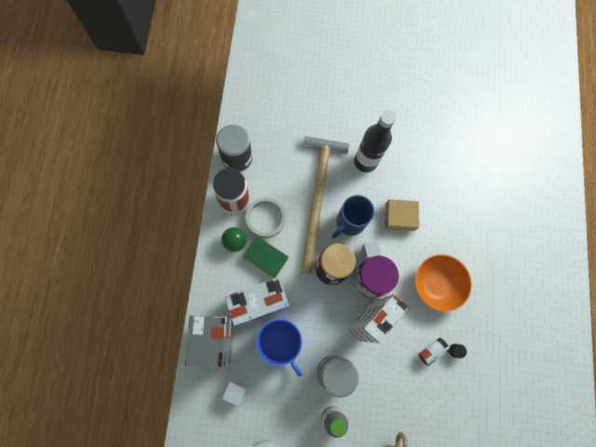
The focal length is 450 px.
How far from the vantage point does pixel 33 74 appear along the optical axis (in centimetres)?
180.0

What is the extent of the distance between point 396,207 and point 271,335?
15.98 inches

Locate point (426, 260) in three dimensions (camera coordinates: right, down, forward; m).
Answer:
(0.285, 0.082, 1.001)

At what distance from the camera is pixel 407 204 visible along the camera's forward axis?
3.410 feet

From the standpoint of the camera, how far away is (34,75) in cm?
179.8

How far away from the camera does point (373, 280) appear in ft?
3.04

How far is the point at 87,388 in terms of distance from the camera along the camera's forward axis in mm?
1528

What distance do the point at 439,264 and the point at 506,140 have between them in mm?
377

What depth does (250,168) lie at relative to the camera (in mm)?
1083

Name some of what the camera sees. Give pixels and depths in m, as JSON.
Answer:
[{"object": "bottle", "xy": [374, 142], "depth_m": 0.945}, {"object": "mug", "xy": [355, 214], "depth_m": 1.062}, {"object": "ball", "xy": [234, 239], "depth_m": 0.982}, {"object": "can", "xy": [337, 376], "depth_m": 0.872}]

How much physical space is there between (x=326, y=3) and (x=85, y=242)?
3.836ft

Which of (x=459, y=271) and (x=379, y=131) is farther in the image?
(x=459, y=271)

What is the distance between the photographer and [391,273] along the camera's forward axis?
93.2 centimetres

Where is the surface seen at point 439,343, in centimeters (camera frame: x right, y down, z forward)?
(30.6, 26.0, 97.5)

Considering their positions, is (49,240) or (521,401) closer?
(521,401)

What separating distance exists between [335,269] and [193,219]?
912 mm

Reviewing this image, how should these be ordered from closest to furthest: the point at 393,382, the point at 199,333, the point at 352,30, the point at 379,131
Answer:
1. the point at 199,333
2. the point at 379,131
3. the point at 393,382
4. the point at 352,30

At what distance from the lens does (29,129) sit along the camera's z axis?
1.74 m
